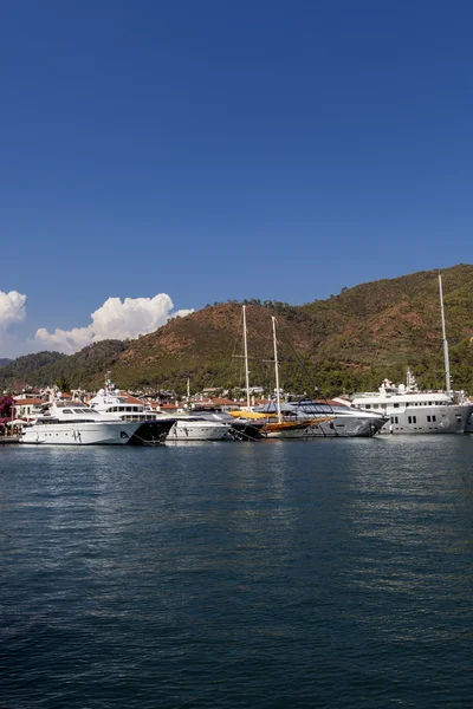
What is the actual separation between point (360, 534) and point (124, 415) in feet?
192

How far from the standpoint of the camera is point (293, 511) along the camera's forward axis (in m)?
27.5

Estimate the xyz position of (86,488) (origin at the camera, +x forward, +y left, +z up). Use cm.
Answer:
(3794, 834, -748)

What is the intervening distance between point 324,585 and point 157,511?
13.4 meters

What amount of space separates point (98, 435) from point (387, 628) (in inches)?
2601

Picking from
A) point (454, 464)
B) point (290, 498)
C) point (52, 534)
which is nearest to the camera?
point (52, 534)

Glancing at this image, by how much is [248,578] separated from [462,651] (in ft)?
20.5

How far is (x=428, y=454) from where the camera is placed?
55281 mm

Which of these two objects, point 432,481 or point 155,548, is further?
point 432,481

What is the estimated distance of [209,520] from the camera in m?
25.9

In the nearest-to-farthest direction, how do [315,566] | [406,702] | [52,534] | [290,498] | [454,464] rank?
[406,702], [315,566], [52,534], [290,498], [454,464]

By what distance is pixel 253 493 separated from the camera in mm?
33656

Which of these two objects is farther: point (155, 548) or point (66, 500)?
point (66, 500)

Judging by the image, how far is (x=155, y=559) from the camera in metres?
19.9

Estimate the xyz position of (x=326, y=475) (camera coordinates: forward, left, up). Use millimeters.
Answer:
(40719, -5410, -7249)

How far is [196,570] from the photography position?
18406 millimetres

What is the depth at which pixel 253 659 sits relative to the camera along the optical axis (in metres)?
12.4

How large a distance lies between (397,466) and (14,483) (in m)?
24.8

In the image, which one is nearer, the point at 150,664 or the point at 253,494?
the point at 150,664

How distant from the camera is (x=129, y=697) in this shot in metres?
11.1

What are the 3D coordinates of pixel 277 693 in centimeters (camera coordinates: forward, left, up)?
(1111, -67, -553)

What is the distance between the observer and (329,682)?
1145 cm

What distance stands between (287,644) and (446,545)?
9.30 metres
